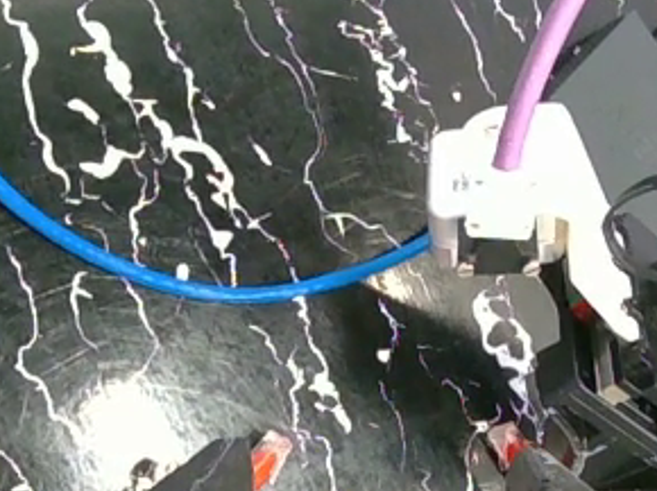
Relative to the camera, the spot at pixel (384,164) sits at a depth of 38.7 cm.
From the lens, the spot at pixel (338,32) is about 39.0 cm away.
The camera sees the spot at pixel (558,281) at a depth of 29.2 cm.
The camera is separated from the spot at pixel (549,351) by 28.1 cm.
